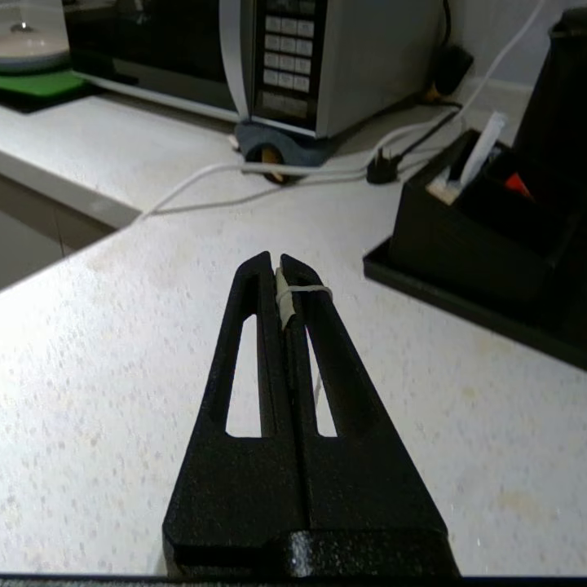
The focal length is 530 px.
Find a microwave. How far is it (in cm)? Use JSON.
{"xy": [299, 66], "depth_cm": 60.5}
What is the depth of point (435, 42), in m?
0.802
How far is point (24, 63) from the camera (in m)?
0.891
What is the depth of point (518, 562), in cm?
27.0
